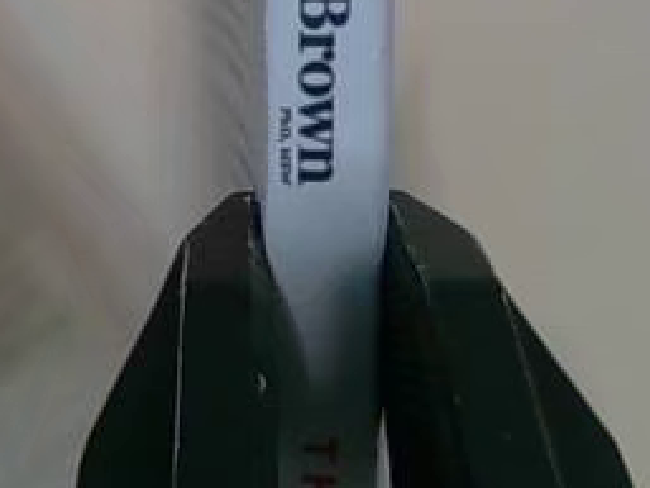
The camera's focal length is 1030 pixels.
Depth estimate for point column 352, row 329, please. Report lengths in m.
Its depth is about 0.094 m.
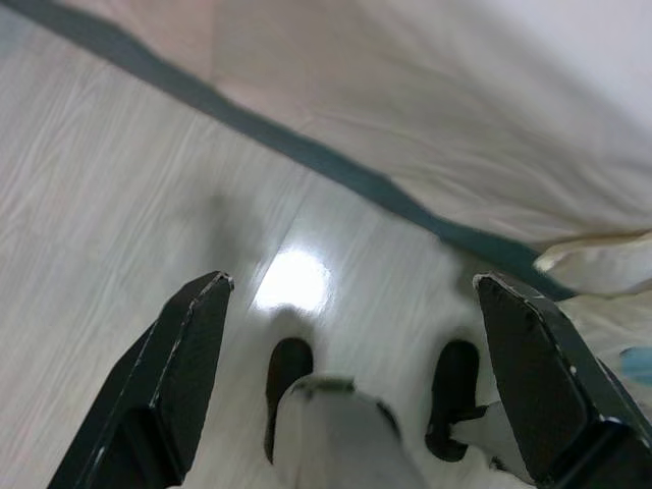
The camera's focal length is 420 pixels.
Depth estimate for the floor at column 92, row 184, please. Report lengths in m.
Its depth is about 0.617 m.
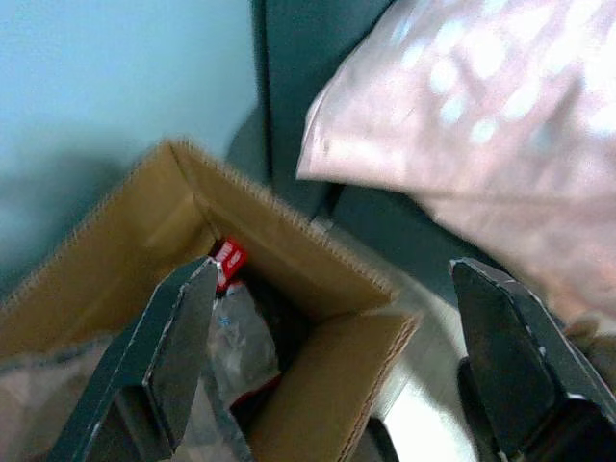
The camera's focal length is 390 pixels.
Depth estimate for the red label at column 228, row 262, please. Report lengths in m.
Its depth is about 0.514 m.
